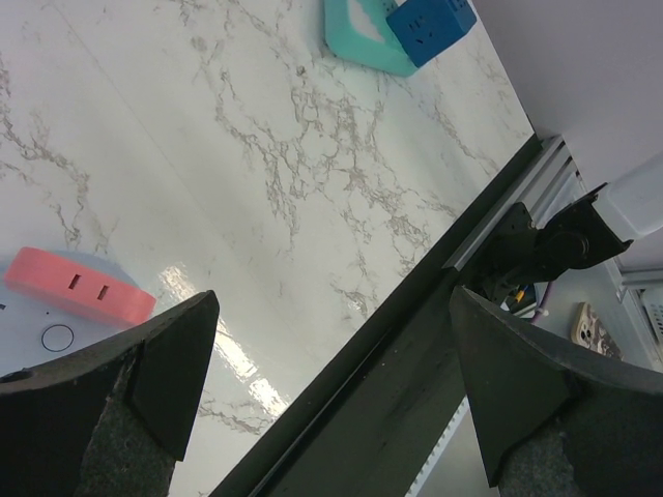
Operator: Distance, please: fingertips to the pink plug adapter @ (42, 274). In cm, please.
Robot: 13.3
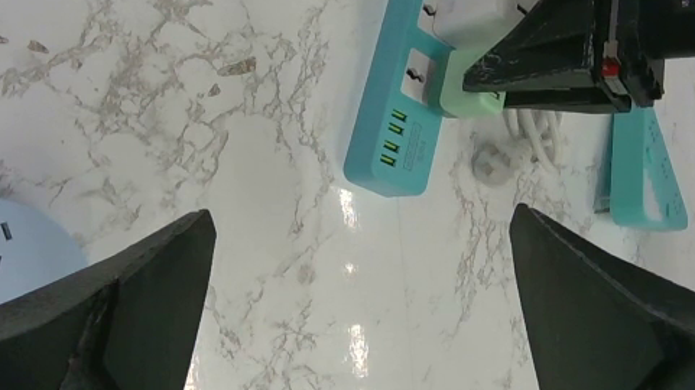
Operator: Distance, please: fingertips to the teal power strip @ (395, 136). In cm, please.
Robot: 22.1
